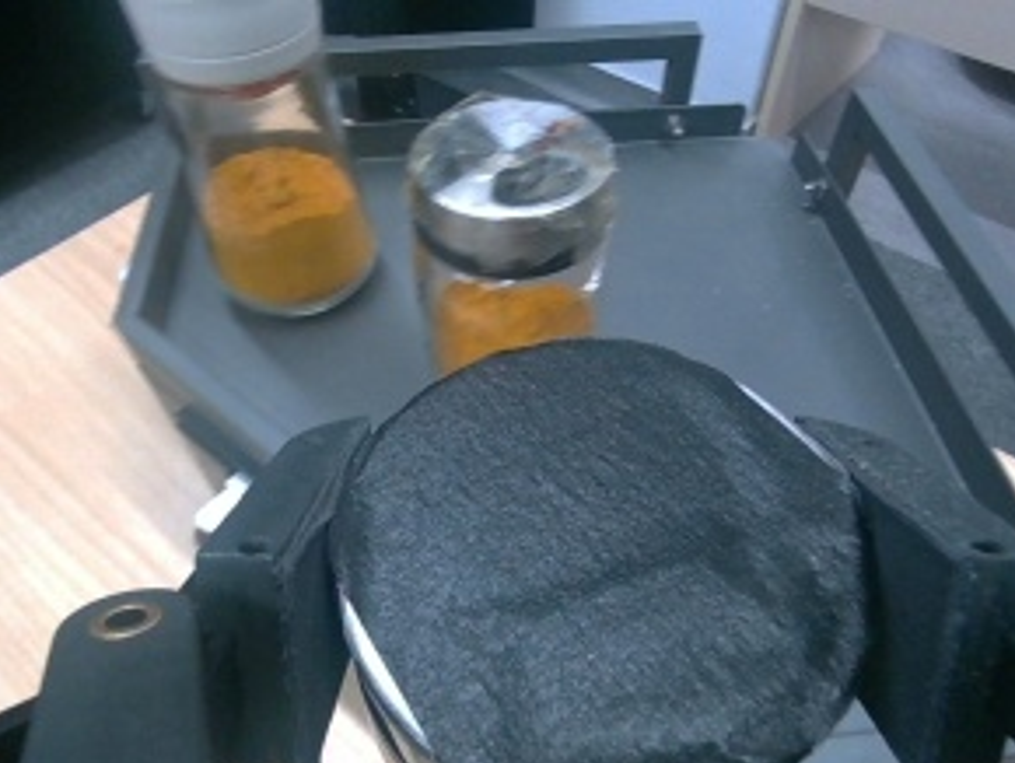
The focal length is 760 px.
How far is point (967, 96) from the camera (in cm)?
193.2
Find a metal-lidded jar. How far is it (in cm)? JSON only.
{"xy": [512, 166], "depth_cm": 19.4}
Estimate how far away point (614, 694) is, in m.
0.07
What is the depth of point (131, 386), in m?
0.47
